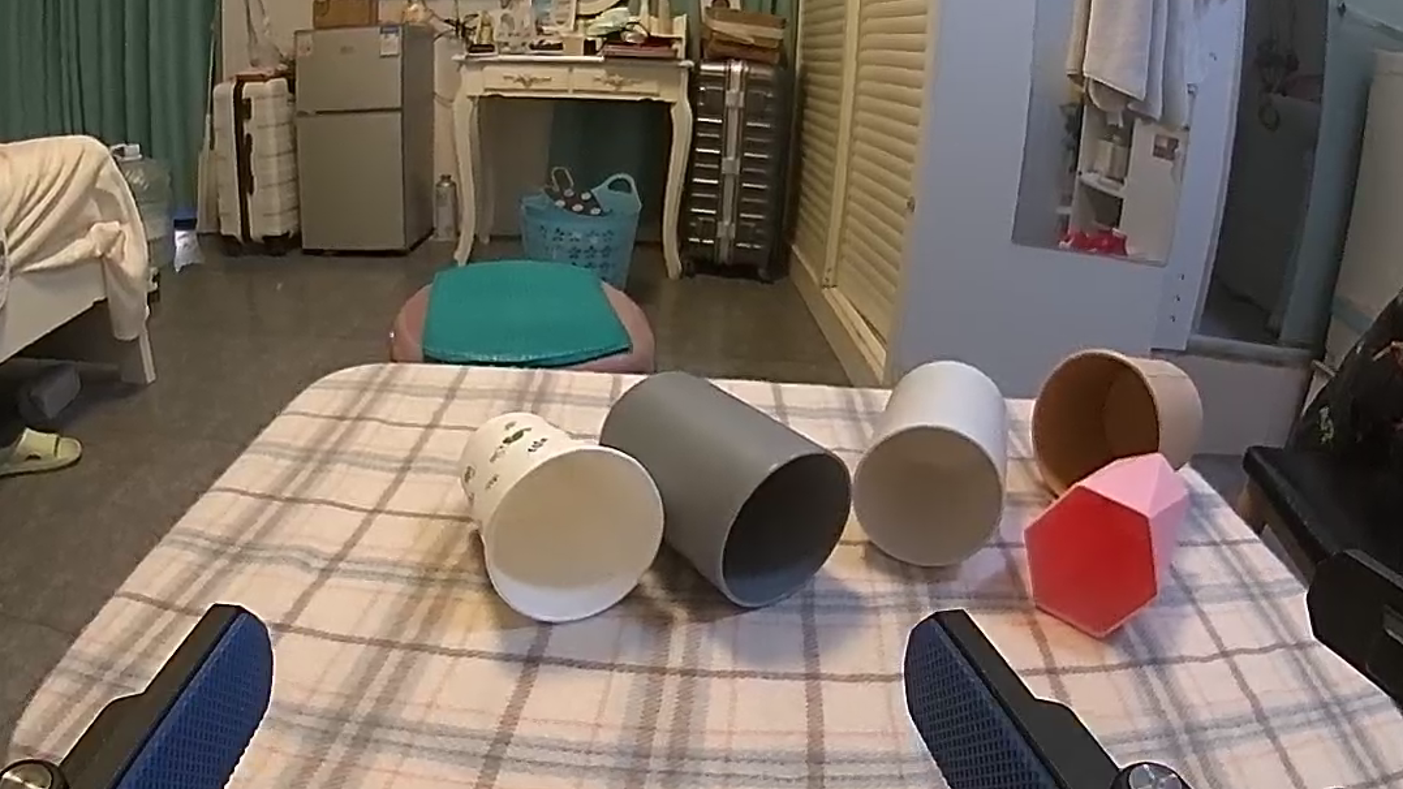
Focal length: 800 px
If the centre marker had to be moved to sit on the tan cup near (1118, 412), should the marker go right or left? right
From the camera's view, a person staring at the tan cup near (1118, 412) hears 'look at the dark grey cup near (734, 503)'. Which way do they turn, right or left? left
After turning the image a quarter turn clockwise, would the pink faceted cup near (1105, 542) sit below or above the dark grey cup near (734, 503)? below
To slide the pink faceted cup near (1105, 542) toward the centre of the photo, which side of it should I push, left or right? right
